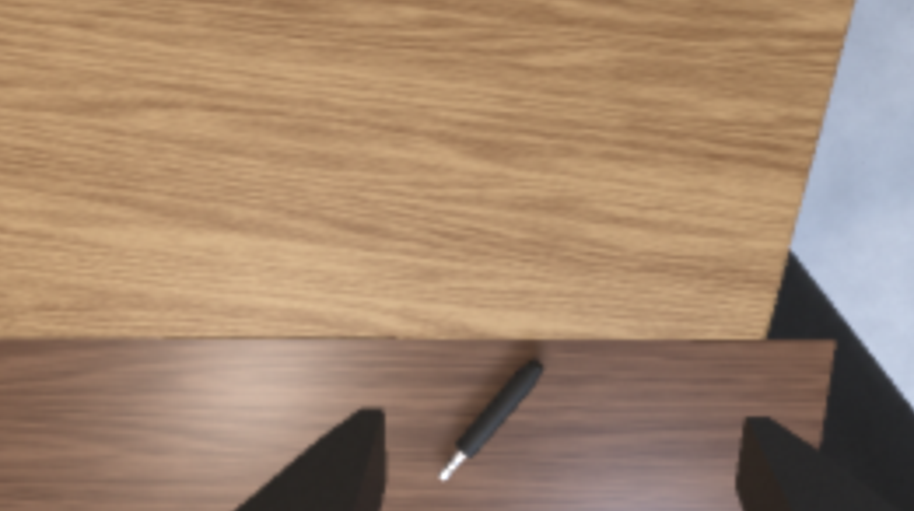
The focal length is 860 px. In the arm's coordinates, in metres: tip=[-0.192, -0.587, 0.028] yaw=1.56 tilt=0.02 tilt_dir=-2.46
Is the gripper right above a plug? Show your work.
Plug: at (495, 414)
Going straight down, the gripper lands at: (548, 227)
Error right in the picture ≈ -0.015 m
Error up in the picture ≈ -0.062 m
Picture right, in the arm's axes = (cos(yaw), sin(yaw)) = (cos(1.56), sin(1.56)) = (0.011, 1.000)
Picture up, in the arm's axes = (-sin(yaw), cos(yaw)) = (-1.000, 0.011)
Move = error right * picture right + error up * picture up = -0.015 * (0.011, 1.000) + (-0.062) * (-1.000, 0.011) = (0.062, -0.016) m
Target = tip + move = (-0.192, -0.587) + (0.062, -0.016) = (-0.130, -0.603) m
Distance to move = sqrt(0.062^2 + (-0.016)^2) = 0.064 m
Lined up (within 0.02 m)? 0.064 >= 0.02, so no
